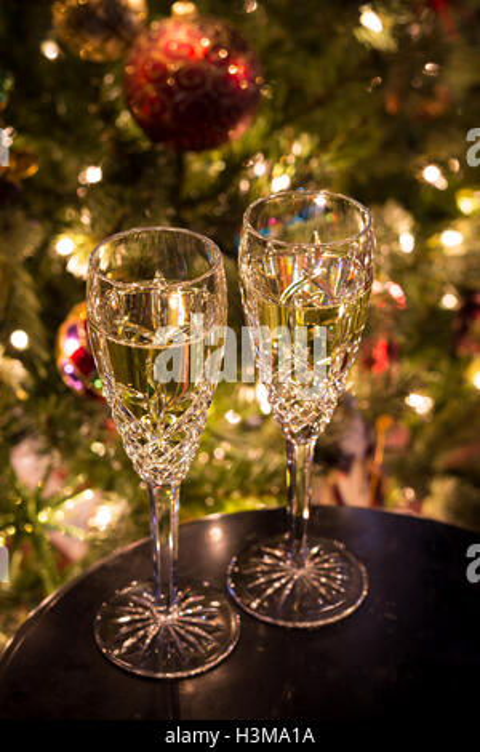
(1) What's the real length of the champagne located at 304,332, longest dimension, in cm? Leave out the unit.
Solution: 8.5
(2) How long is the champagne flute base located at 167,631, measured along its longest visible side, in cm? Leave out the unit.
Solution: 7.0
(3) longest dimension the glass rim located at 151,282
Use cm. Leave out the unit.
Solution: 5.9
(4) The champagne located at 304,332 — how wide is it in reality, in cm? Leave out the unit.
Solution: 5.2
(5) What's the end-to-end length of the champagne flute located at 160,432, in cm? Leave out the unit.
Solution: 20.8
